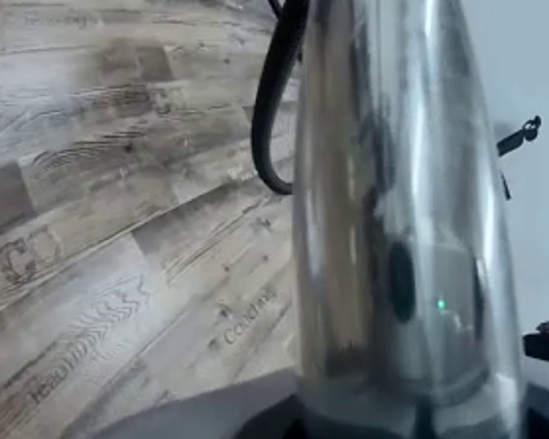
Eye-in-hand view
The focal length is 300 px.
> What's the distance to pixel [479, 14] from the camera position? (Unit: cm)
Close to 176.1 cm.
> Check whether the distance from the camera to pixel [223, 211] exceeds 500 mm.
yes
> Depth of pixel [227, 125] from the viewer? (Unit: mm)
The depth is 886 mm.
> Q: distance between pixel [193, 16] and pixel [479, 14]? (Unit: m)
Looks like 2.338 m.
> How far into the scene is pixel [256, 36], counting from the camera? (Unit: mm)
I'd estimate 1064 mm.
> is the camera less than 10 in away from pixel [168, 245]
no
